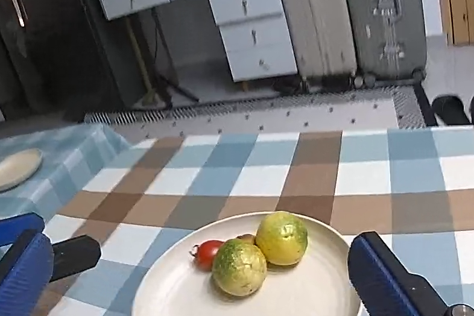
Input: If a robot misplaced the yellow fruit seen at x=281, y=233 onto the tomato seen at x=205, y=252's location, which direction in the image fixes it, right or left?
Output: Right
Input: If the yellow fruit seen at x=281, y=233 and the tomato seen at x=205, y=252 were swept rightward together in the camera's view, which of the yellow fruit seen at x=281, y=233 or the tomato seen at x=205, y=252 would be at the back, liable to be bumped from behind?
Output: The tomato
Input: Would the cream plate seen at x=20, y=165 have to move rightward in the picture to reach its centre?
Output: Yes
